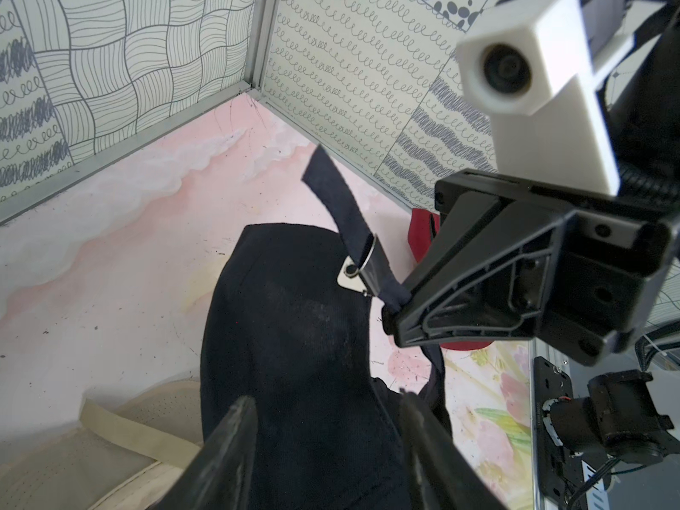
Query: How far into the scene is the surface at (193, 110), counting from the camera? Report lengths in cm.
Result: 51
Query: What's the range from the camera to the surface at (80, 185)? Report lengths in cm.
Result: 34
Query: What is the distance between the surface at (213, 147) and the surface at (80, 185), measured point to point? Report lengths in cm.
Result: 19
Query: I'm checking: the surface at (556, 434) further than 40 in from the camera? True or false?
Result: False.
